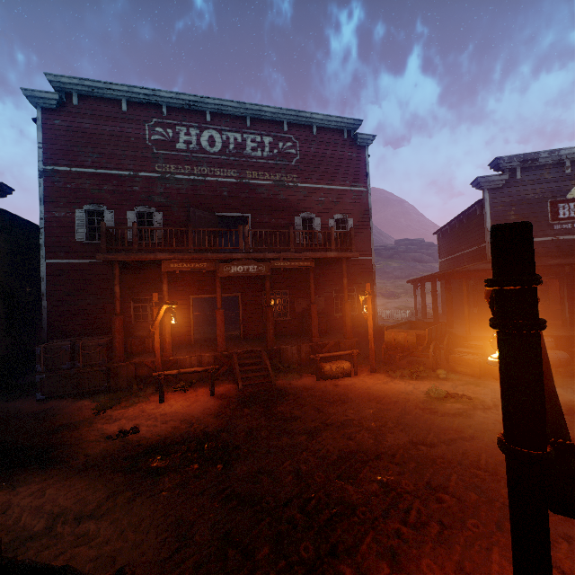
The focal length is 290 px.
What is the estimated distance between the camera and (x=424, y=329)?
12.8 m

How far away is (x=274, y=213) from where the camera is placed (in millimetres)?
15094

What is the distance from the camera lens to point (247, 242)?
11.4 metres

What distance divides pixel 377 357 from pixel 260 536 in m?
10.3

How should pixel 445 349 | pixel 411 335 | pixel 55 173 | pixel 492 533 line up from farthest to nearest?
1. pixel 55 173
2. pixel 445 349
3. pixel 411 335
4. pixel 492 533

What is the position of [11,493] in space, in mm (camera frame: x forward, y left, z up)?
(4836, 4647, -3468)

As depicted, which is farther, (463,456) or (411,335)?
(411,335)

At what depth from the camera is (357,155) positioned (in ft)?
54.7

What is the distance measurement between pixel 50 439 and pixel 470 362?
482 inches

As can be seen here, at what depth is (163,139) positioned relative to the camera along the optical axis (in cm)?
1363

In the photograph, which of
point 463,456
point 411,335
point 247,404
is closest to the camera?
point 463,456

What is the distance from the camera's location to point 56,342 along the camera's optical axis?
33.8 ft

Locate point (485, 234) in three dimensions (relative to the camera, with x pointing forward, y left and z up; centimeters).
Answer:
(1370, -944, 255)

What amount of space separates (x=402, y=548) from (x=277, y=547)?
4.99 ft

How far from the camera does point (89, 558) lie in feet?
11.6

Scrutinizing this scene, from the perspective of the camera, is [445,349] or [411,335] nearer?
[411,335]

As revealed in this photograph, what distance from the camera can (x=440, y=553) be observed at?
3.36 meters

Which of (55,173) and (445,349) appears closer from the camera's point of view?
(445,349)

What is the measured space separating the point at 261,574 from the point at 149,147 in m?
15.4

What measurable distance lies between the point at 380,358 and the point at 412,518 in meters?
9.12

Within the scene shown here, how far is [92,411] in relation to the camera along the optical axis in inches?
327

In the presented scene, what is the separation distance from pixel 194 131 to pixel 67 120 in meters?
5.26

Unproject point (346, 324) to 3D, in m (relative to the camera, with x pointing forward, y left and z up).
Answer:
(12.98, -2.66, -1.68)
